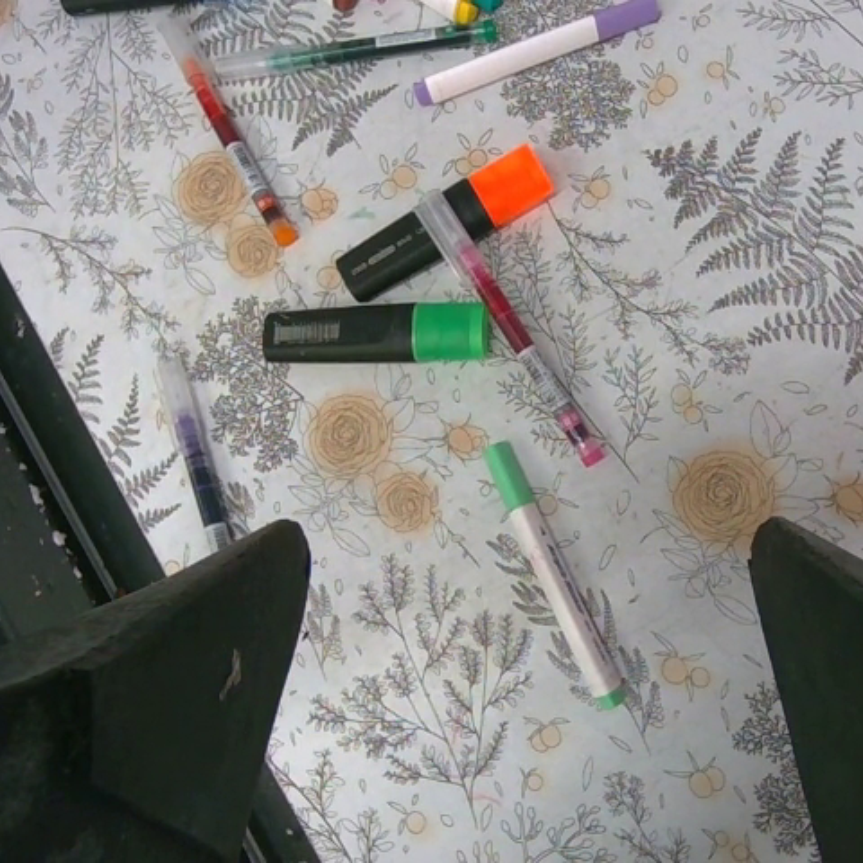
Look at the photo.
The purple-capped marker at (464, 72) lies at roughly 0.369 m from the camera.
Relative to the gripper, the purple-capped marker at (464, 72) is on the left.
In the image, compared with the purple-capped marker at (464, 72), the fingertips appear lower.
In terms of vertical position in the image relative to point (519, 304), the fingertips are further down.
